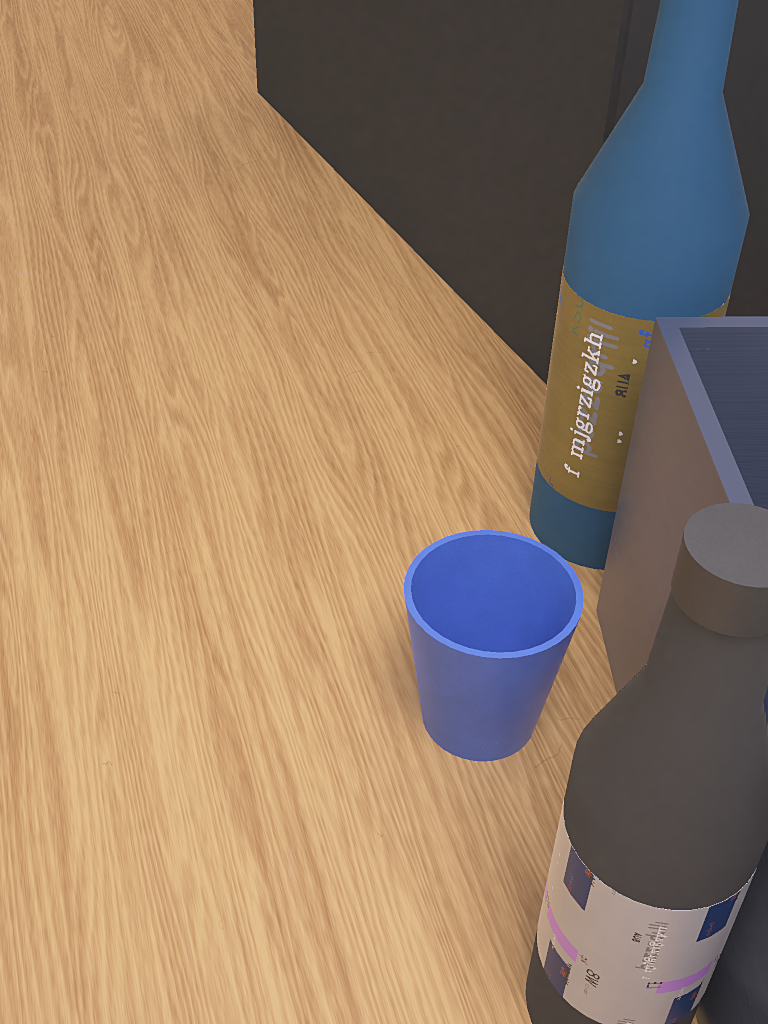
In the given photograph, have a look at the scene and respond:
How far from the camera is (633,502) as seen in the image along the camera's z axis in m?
0.51

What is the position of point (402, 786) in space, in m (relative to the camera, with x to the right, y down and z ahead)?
(0.008, 0.118, 0.507)

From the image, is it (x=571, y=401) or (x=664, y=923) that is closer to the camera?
(x=664, y=923)

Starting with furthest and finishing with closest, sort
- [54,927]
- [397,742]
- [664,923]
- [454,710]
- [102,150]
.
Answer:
[102,150], [397,742], [454,710], [54,927], [664,923]

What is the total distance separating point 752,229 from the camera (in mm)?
696

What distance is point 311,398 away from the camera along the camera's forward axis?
71.7 centimetres

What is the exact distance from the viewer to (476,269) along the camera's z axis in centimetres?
77.6

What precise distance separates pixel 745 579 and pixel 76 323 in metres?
0.59

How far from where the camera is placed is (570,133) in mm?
635

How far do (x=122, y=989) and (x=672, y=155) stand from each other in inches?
15.22

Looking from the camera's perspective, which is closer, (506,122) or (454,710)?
(454,710)

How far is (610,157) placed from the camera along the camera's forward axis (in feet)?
1.62

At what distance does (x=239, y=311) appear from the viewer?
789 millimetres

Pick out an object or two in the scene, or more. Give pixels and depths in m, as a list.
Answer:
- bottle [665,799]: 0.319 m

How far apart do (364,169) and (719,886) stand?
67.9 centimetres

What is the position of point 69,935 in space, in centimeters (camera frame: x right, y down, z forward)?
(-12.0, 16.2, 45.3)

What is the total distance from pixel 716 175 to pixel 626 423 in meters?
0.12

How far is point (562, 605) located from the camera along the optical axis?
1.639 feet
